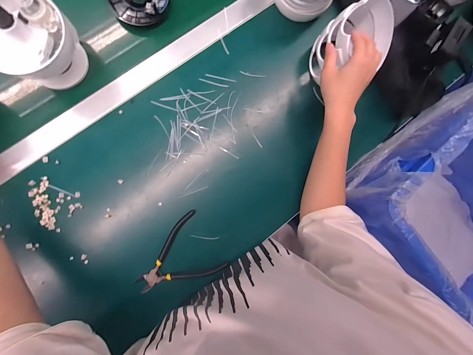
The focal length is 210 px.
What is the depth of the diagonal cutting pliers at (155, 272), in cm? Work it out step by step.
Edge pixels: (195, 210), (141, 293)
True size parallel to the image plane ≈ 17.0 cm
Apparent size = sqrt((195 - 141)^2 + (293 - 210)^2) = 99 px
Distance = focal length * true size / apparent size = 210 * 17.0 / 99 = 36.1 cm
